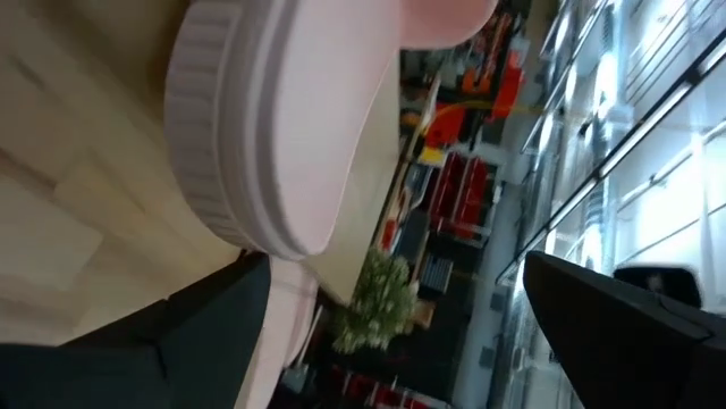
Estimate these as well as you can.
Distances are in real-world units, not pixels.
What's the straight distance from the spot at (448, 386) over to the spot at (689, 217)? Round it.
336 cm
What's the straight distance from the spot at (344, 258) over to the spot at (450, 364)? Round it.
533 cm
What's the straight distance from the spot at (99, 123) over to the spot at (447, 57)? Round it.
322 cm
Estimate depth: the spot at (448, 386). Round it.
490 cm
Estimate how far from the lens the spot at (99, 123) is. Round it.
23 cm
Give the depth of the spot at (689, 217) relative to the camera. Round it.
313 cm
